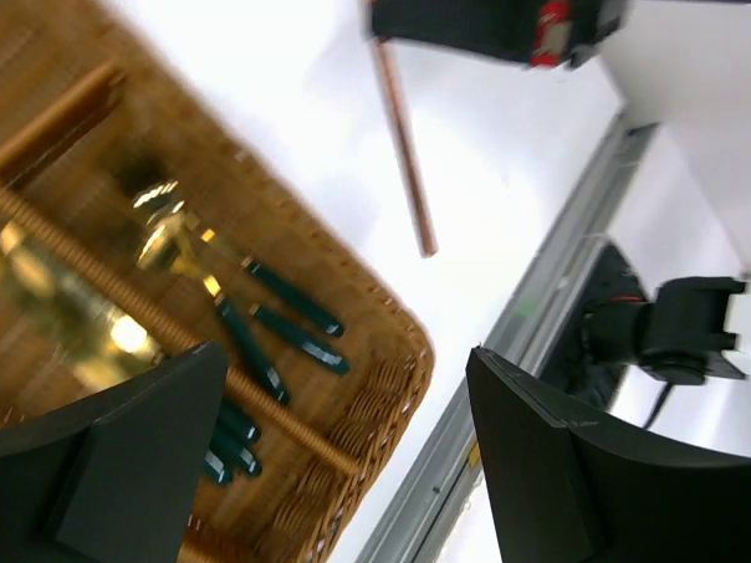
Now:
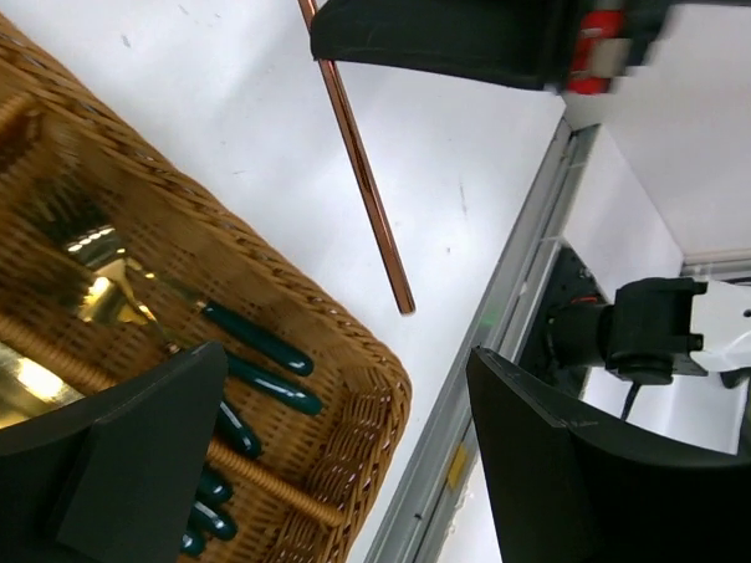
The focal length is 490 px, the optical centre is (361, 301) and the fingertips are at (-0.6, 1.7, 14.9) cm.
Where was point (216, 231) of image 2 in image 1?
[262, 196]
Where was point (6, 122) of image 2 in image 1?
[89, 90]
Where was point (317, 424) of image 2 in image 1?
[345, 384]
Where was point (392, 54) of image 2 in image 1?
[424, 31]
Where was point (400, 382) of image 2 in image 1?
[424, 352]
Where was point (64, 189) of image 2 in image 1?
[136, 150]
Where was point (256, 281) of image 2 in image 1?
[296, 244]
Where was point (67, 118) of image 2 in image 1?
[141, 89]
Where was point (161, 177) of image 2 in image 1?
[215, 143]
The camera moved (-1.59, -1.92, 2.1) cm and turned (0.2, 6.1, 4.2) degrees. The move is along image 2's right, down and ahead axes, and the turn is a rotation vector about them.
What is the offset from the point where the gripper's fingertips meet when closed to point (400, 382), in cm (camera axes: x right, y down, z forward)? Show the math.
In image 1: (424, 352)
Lens distortion: small
With the camera's turn undone = (424, 352) rotated by (-0.2, -6.1, -4.2) degrees = (375, 350)
Shift in y = 350 - 382 = -32 px
Pixels from centre = 350 - 301 = 49 px
Depth = (focal length · move down - pixels from centre · move ahead) / shift = (490 · (-1.92) - 49 · 2.1) / (-32) = (-940.8 - 102.9) / (-32) = -1043.7 / (-32) = 32.6 cm
Right of the camera = (x - centre x) · depth / focal length = (400 - 361) · 32.6 / 490 = 2.6 cm
Down from the camera = (y - centre y) · depth / focal length = (382 - 301) · 32.6 / 490 = 5.4 cm
From the fingertips = (right, down, depth) - fingertips = (2.6, 5.4, 32.6) - (-0.6, 1.7, 14.9) = (3.2, 3.7, 17.7) cm
Would closing now pinch that exact spot? no
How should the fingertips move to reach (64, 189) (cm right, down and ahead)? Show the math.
In image 1: (136, 150)
Lens distortion: small
With the camera's turn undone = (136, 150) rotated by (-0.2, -6.1, -4.2) degrees = (58, 163)
Shift in y = 163 - 189 = -26 px
Pixels from centre = 163 - 301 = -138 px
Depth = (focal length · move down - pixels from centre · move ahead) / shift = (490 · (-1.92) - (-138) · 2.1) / (-26) = (-940.8 - (-289.8)) / (-26) = -651 / (-26) = 25.0 cm
Right of the camera ≈ -15.4 cm
Down from the camera ≈ -5.8 cm
From the fingertips = (right, down, depth) - fingertips = (-15.4, -5.8, 25.0) - (-0.6, 1.7, 14.9) = (-14.8, -7.5, 10.1) cm
Would closing now pinch that exact spot? no
